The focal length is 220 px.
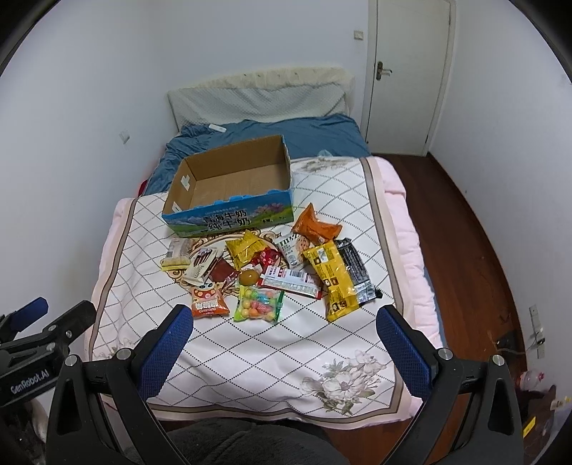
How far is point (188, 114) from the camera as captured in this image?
150.7 centimetres

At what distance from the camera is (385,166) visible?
1.913ft

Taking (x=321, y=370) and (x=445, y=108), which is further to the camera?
(x=445, y=108)

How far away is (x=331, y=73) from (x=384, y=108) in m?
0.636

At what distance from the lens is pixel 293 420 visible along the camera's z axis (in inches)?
15.48

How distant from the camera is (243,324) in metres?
0.400

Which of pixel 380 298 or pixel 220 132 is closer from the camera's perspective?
pixel 380 298

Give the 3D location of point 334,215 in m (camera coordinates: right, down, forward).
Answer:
(0.118, -0.062, 0.508)

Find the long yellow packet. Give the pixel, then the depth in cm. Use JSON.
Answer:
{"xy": [333, 283], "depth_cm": 40.5}

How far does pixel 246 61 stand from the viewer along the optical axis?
4.130 ft

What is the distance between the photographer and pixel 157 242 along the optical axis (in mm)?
562

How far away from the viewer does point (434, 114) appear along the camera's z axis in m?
1.599

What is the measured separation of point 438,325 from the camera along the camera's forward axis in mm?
394

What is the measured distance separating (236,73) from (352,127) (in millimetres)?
1002

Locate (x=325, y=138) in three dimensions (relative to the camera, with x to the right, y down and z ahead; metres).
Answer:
(0.284, -0.709, 1.386)

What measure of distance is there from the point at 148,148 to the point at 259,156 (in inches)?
43.38

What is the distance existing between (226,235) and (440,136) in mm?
2388

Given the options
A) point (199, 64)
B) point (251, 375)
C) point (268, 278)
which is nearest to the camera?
point (251, 375)
